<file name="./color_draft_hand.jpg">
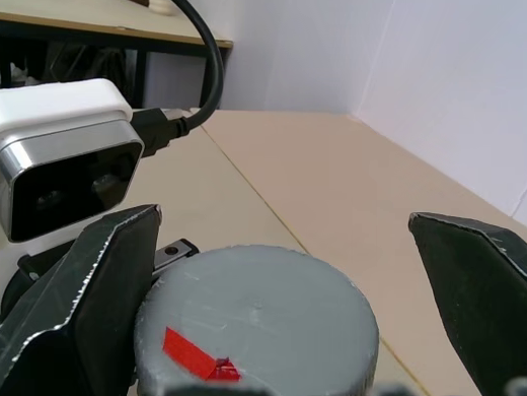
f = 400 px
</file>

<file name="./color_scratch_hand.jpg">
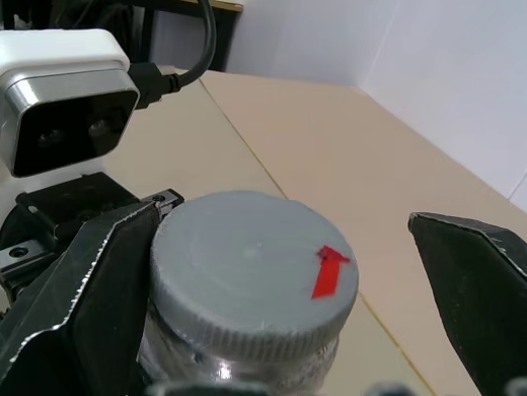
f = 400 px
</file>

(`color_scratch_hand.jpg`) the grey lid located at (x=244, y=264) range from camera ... 7.8 centimetres
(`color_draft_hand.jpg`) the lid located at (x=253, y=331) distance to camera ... 7.8 centimetres
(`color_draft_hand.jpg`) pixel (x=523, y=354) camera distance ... 6.5 centimetres
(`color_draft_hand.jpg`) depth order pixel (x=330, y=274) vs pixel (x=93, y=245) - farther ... pixel (x=330, y=274)
